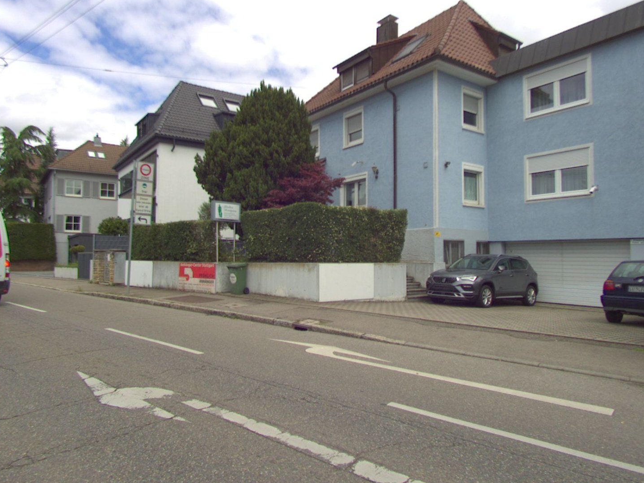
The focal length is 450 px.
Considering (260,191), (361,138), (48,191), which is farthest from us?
(48,191)

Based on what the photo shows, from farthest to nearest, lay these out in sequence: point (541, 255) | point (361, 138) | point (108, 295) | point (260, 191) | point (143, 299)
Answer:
point (361, 138)
point (541, 255)
point (260, 191)
point (108, 295)
point (143, 299)

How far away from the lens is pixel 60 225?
117ft

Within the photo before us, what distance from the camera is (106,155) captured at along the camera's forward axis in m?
39.3

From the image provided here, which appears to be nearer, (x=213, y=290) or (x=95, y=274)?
(x=213, y=290)

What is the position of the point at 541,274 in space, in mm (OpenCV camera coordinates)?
(7443, 1084, 15506)

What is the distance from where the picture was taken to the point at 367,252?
13219 mm

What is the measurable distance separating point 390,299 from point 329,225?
253 cm

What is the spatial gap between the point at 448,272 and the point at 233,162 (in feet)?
25.4

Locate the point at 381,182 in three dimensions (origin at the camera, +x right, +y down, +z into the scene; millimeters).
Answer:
(2276, -2220, 17197)

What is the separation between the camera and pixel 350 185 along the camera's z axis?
63.4ft

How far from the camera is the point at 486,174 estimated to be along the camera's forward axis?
16745 millimetres

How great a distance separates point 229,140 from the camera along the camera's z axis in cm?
1578

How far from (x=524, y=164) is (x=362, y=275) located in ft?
24.4

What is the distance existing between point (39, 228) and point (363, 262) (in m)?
31.8

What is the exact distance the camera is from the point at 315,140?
16878mm

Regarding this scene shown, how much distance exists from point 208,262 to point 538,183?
11509 millimetres

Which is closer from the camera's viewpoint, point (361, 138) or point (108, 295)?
point (108, 295)

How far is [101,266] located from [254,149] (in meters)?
9.12

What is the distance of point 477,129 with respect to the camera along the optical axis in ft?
54.3

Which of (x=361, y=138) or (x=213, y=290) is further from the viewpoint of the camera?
(x=361, y=138)

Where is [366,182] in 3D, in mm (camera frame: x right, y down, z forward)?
(1765, -2278, 17856)

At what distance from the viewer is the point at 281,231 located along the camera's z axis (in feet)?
42.1
